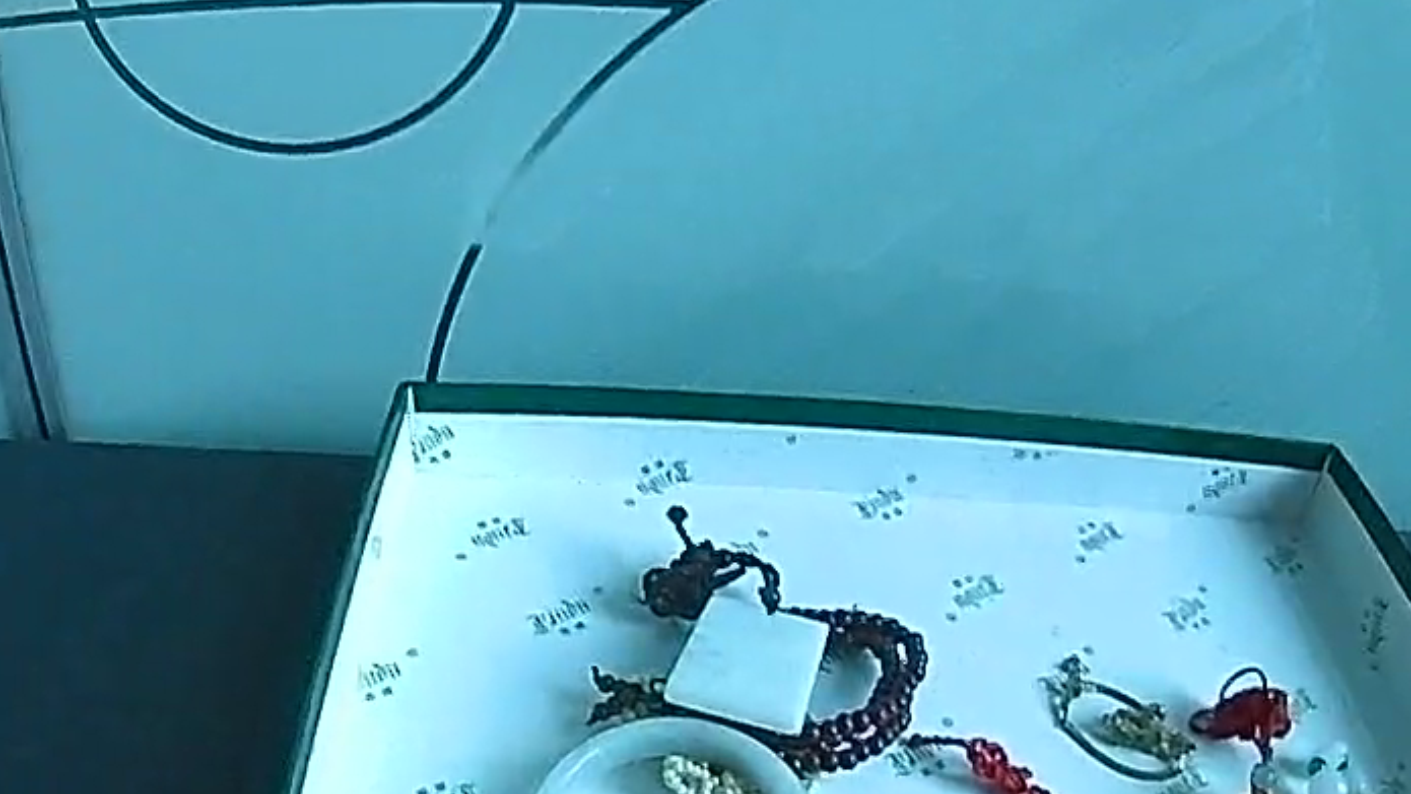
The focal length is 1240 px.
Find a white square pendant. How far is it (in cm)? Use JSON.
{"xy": [746, 675], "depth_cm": 31.4}
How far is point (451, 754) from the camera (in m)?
0.320
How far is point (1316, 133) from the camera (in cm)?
35.8
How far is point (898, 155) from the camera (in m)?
0.381
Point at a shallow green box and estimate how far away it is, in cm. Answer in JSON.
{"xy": [1401, 646], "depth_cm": 34.1}
